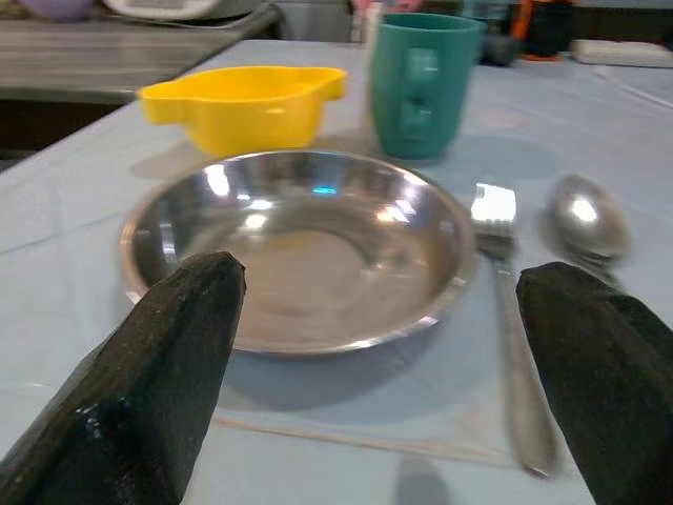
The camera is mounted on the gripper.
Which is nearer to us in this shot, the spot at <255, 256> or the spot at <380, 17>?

The spot at <255, 256>.

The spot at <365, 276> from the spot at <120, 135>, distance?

26.8cm.

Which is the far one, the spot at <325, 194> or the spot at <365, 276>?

The spot at <325, 194>.

